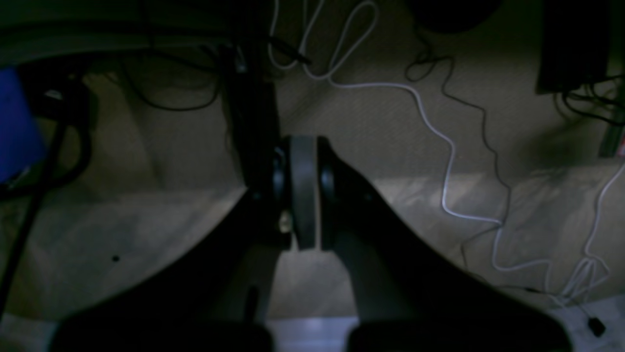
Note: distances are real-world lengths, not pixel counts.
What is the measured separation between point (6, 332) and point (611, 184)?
7.107ft

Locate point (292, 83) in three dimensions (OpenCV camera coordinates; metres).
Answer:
(-0.050, -0.226, 0.652)

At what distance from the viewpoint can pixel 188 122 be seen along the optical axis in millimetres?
693

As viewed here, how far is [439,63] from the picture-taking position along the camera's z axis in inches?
25.13

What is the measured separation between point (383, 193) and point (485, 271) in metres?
0.54

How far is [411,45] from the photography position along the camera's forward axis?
619 mm

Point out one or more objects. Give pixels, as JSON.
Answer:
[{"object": "thin white cable", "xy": [452, 147]}]

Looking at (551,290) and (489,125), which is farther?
(551,290)

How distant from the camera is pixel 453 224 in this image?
87.0 cm

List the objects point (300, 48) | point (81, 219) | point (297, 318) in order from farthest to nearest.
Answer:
point (297, 318), point (81, 219), point (300, 48)

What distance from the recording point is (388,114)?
695mm

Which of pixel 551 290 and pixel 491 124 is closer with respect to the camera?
pixel 491 124

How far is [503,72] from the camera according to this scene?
651 millimetres

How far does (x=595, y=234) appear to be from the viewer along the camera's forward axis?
2.988ft

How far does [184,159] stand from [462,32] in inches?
29.99

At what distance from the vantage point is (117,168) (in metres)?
0.75

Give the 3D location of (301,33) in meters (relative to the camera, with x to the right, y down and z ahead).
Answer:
(-0.027, -0.321, 0.600)

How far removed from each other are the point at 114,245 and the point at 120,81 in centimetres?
54.8
